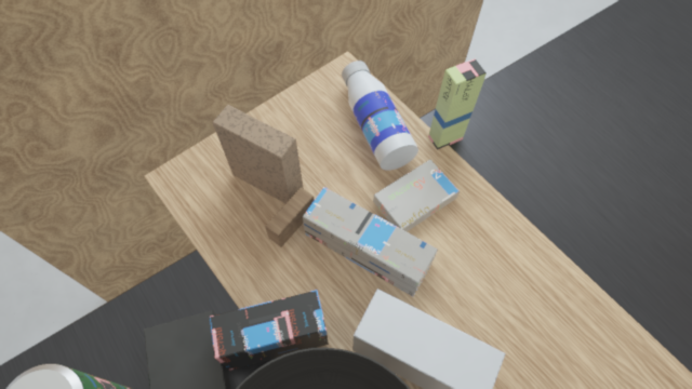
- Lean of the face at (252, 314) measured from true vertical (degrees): 90
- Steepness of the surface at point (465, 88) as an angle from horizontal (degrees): 90
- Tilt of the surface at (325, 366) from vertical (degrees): 25
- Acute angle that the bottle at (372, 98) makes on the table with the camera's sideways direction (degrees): 68
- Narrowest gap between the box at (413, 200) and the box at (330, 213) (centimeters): 1.1
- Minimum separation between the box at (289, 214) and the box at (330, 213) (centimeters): 0.7
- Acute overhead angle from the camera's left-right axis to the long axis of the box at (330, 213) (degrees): 32
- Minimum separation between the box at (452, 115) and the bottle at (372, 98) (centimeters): 2.6
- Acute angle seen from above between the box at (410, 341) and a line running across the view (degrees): 28
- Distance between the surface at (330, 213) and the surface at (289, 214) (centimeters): 4.1
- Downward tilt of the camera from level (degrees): 63
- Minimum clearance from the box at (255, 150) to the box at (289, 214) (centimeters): 0.5
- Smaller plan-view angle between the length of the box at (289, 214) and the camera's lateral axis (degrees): 52
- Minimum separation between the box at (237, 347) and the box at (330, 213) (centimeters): 5.4
